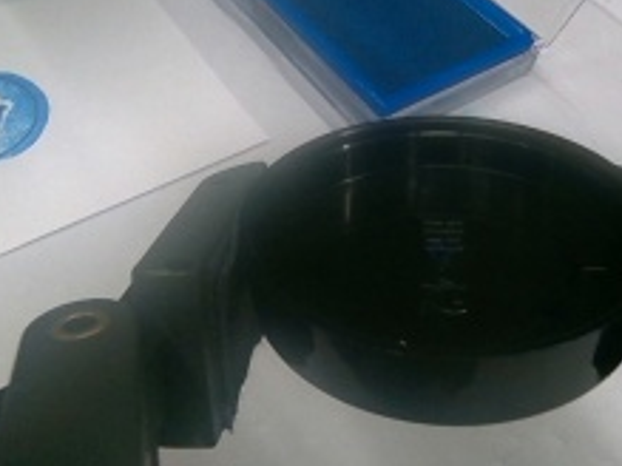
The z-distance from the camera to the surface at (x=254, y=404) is 16.1 centimeters.
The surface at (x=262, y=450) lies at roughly 15.5 centimeters from the camera.
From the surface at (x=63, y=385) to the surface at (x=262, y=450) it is 10.1 centimeters.
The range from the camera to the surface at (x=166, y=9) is 24.3 centimeters.
